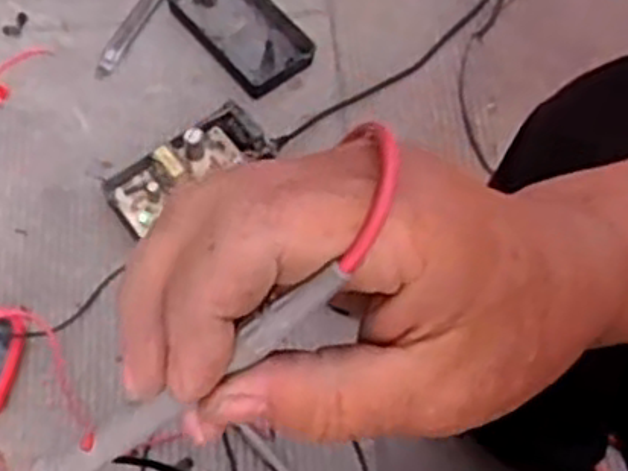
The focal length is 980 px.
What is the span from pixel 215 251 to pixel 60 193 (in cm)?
71.2

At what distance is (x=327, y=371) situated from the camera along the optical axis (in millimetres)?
236

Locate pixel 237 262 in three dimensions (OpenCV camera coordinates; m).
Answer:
(-0.017, 0.006, 0.213)

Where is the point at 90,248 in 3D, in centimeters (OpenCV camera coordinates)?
(-20.2, 1.2, 86.8)

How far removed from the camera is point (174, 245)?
23.0cm

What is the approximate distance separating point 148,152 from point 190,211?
2.252 feet

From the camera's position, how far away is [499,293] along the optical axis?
9.54 inches

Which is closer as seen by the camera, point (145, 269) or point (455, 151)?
point (145, 269)

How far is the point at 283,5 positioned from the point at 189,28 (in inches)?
4.07

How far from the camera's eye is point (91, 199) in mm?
882

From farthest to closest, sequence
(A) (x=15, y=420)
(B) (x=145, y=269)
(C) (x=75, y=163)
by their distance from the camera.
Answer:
(C) (x=75, y=163)
(A) (x=15, y=420)
(B) (x=145, y=269)

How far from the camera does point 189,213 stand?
232 millimetres

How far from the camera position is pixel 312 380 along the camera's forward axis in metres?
0.234

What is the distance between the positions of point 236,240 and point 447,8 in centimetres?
84.7

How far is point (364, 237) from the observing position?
8.70 inches

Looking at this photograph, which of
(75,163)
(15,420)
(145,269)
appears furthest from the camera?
(75,163)

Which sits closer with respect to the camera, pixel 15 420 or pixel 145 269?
pixel 145 269

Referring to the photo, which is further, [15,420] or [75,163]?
[75,163]

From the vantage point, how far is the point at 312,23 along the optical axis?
3.245 ft

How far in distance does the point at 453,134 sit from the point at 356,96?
9.8cm

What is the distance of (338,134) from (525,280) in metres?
0.691

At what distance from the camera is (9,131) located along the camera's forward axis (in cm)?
92.4

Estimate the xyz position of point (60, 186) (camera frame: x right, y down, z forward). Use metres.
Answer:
(-0.237, -0.046, 0.894)
